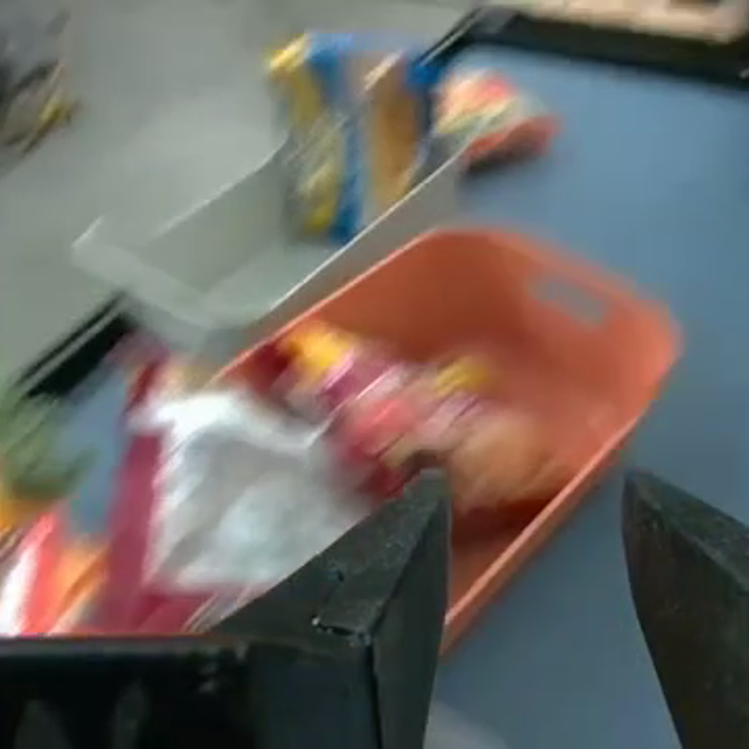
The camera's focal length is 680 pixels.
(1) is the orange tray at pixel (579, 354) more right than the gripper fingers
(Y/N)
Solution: Y
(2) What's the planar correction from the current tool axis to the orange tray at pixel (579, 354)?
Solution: right by 1.7 in and down by 2.0 in
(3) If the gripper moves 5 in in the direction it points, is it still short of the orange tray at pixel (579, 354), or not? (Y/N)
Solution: Y
